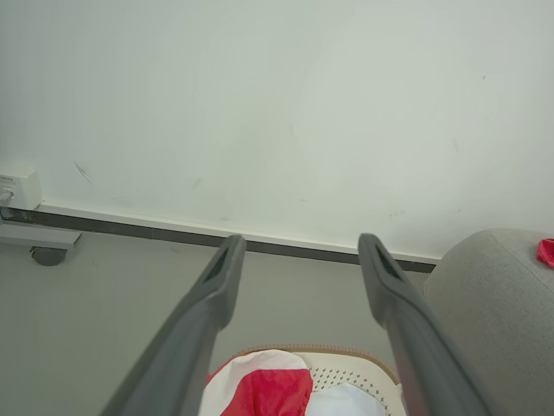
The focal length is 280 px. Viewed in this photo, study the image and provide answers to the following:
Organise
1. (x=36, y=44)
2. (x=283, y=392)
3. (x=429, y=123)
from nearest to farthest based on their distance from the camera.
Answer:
1. (x=283, y=392)
2. (x=36, y=44)
3. (x=429, y=123)

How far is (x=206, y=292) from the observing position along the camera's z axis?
80mm

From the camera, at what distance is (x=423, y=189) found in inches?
30.44

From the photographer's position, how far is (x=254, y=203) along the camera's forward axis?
30.24 inches

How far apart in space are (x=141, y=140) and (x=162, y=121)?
7.0 centimetres

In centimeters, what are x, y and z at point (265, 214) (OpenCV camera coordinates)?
(-3.1, 1.8, 78.8)

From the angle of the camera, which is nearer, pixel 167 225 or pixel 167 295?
pixel 167 295

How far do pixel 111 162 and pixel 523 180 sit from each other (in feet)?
3.673

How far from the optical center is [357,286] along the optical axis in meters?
0.819

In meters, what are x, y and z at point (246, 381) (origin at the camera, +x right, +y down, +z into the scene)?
(-0.044, 0.252, 0.399)

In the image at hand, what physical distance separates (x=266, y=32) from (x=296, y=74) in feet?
0.321

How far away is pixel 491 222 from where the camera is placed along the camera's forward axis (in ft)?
2.768

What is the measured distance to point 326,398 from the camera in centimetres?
47.7

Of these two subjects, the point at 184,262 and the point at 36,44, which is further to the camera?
the point at 184,262

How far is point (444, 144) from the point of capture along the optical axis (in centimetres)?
70.5

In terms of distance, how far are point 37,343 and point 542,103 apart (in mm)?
1226

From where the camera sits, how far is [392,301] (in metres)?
0.074

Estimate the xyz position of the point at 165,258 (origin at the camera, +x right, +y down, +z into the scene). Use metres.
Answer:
(-0.293, 0.133, 0.757)

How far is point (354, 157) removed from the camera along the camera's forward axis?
714 mm

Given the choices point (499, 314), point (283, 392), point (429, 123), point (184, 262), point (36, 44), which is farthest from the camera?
point (184, 262)

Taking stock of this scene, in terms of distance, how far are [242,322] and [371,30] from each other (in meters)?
0.683

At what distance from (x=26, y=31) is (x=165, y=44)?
260 mm

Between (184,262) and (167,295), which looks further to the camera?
(184,262)
